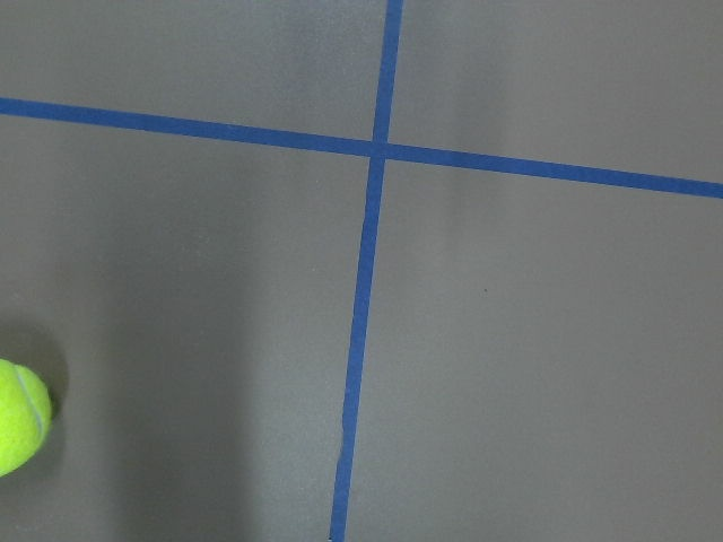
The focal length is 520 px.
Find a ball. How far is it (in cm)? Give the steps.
Position in the image: (26, 407)
Opposite edges: (25, 368), (25, 462)
Size in the image = 462 - 368 = 94 px
Real size ≈ 5.2 cm
Depth = focal length × real size / size in the image = 520 × 5.2 / 94 = 28.8 cm
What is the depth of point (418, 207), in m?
0.340
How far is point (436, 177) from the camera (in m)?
0.340
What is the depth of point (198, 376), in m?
0.336
